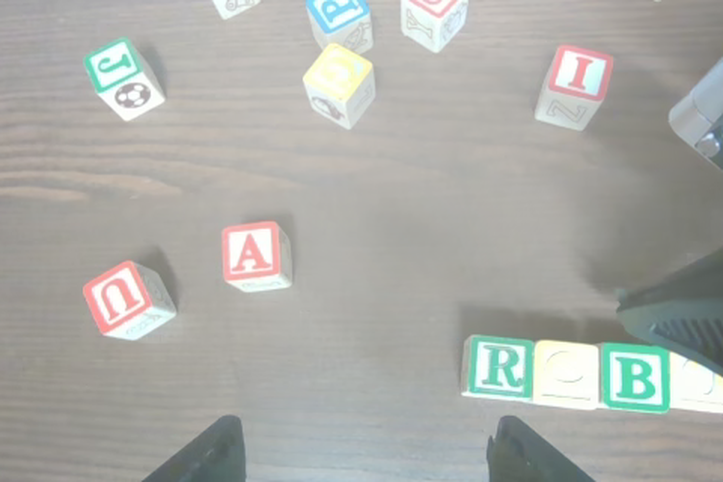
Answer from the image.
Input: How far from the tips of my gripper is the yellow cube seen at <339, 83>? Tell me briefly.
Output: My estimate: 22.6 cm.
